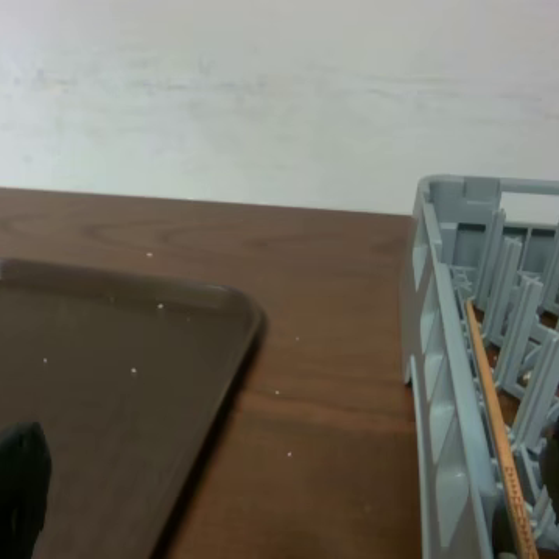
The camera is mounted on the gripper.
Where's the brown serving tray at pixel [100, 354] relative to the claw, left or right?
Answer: left
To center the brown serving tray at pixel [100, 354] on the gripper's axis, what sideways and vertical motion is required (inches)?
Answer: left by 5.6 in, down by 5.5 in
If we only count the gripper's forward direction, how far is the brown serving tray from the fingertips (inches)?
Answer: 9.7 in
